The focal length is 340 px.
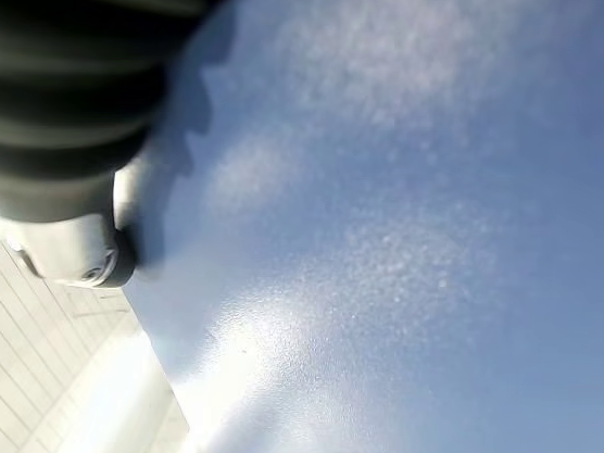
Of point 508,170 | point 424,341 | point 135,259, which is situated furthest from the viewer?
point 135,259

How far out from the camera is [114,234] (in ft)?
0.28

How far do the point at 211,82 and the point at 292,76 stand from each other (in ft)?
0.05

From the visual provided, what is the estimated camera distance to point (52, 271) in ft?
0.29

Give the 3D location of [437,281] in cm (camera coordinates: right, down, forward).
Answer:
(2.4, 1.0, 6.3)

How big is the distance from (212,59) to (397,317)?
63mm

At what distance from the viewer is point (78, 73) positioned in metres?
0.06

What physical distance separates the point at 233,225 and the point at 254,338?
0.04 m

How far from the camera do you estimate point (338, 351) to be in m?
0.10

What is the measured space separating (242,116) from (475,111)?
4.2cm

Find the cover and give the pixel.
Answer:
(431,228)

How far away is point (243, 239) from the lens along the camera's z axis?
9.0 cm

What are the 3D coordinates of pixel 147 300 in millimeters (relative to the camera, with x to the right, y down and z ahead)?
(-51, 24, 109)

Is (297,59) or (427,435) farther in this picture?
(427,435)

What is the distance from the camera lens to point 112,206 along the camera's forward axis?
75mm

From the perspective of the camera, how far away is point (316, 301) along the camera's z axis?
0.302 ft

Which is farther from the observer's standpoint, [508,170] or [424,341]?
[424,341]

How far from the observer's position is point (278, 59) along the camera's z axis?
64mm
